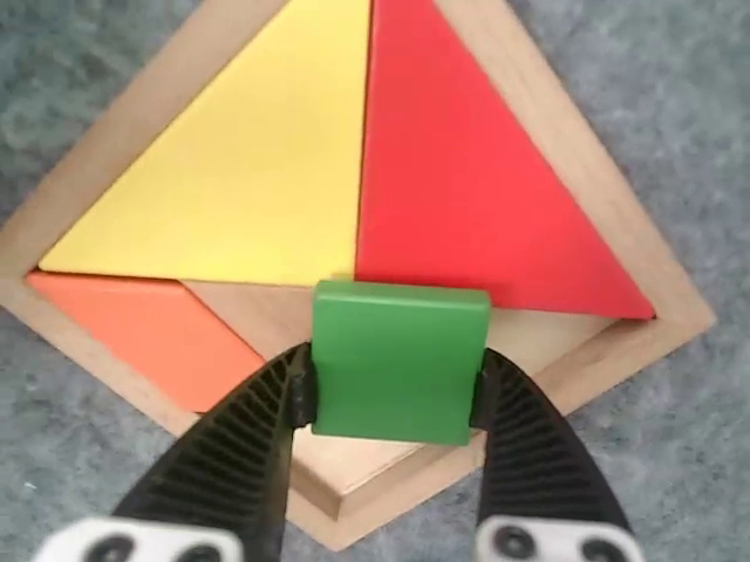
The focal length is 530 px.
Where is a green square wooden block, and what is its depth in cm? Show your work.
Location: (399, 357)
Edge pixels: (312, 356), (479, 369)
Apparent size = sqrt((479 - 312)^2 + (369 - 356)^2) = 168 px
Real size: about 4.0 cm
Depth = focal length * real size / apparent size = 530 * 4.0 / 168 = 12.6 cm
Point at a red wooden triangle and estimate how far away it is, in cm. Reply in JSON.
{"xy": [457, 176], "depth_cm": 11.9}
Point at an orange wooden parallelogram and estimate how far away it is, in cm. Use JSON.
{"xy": [154, 334], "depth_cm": 13.8}
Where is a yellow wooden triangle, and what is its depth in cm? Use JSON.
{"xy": [247, 164], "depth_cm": 12.0}
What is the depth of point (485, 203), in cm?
12.1
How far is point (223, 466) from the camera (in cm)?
8.9
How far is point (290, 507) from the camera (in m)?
0.154
